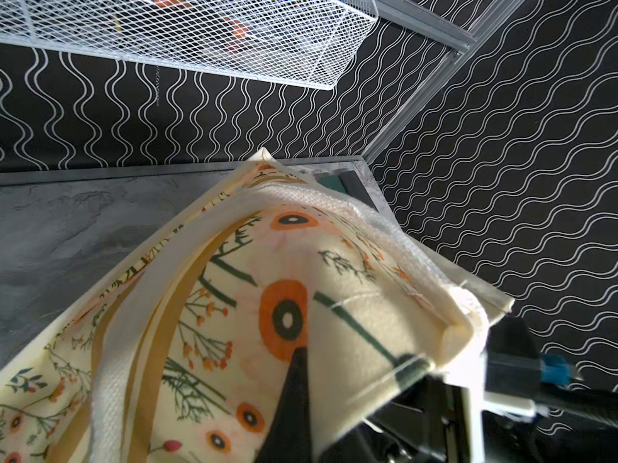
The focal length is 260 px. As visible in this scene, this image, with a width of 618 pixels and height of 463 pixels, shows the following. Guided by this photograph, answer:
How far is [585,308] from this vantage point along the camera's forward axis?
0.533m

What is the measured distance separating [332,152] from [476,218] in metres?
0.451

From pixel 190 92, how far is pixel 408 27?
0.428 metres

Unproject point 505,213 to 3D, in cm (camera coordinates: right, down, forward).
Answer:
(48.5, -4.1, 62.1)

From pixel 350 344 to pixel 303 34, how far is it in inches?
12.66

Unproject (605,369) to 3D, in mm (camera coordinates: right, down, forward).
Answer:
(613, 267, 527)

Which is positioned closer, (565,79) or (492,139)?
(565,79)

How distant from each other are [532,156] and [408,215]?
35.3 cm

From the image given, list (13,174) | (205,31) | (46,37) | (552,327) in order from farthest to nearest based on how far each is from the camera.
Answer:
(552,327), (13,174), (205,31), (46,37)

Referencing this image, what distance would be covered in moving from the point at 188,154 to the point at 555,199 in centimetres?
80.3

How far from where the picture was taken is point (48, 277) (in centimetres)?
38.8

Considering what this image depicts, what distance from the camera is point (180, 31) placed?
0.799 ft

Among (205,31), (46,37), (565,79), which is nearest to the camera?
(46,37)

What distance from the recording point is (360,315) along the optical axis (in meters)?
0.090

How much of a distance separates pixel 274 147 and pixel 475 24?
0.555 m

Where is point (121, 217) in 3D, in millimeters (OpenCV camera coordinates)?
(-327, -25, 464)

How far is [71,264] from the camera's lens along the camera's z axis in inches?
15.96

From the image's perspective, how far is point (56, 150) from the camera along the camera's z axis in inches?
17.48

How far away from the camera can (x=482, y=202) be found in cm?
65.9

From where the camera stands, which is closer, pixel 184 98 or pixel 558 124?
pixel 184 98

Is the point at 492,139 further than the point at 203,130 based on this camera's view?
Yes

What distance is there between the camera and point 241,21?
0.255 meters

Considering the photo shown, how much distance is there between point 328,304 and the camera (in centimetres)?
9.2
